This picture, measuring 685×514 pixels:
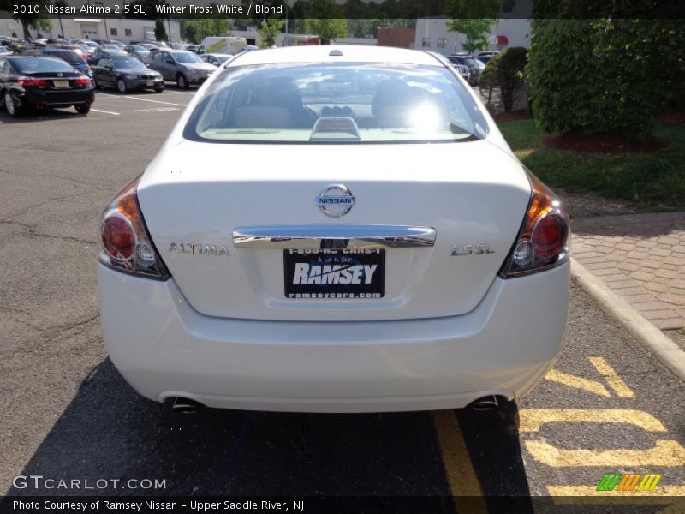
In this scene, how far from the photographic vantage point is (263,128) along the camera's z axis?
288 centimetres

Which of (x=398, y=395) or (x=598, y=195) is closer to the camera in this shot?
(x=398, y=395)

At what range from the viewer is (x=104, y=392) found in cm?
321

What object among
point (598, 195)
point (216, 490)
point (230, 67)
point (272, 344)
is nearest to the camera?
point (272, 344)

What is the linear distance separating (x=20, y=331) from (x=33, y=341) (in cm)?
21

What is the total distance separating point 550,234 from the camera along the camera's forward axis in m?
2.29

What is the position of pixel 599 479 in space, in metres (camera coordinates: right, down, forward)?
(1.13, 0.97, 2.59)

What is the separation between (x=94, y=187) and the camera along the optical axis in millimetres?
7914

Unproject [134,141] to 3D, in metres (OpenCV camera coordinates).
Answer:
(-4.30, -2.38, 12.21)

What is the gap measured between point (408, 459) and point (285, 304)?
106 cm

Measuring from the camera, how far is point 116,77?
2417 centimetres

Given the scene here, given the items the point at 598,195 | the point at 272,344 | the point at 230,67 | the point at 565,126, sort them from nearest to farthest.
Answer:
the point at 272,344
the point at 230,67
the point at 598,195
the point at 565,126

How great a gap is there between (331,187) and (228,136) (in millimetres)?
844

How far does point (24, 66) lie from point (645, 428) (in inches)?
675

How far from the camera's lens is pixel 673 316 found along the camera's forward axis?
4.07 meters

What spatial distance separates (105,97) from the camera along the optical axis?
22469 millimetres

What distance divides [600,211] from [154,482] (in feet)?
18.2

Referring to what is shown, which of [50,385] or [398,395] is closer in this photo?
[398,395]

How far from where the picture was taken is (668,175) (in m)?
7.40

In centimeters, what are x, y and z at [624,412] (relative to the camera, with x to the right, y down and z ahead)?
(146, 80, 306)

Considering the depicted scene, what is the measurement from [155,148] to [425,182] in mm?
10123

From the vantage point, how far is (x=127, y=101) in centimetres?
2089

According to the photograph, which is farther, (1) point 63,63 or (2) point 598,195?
(1) point 63,63
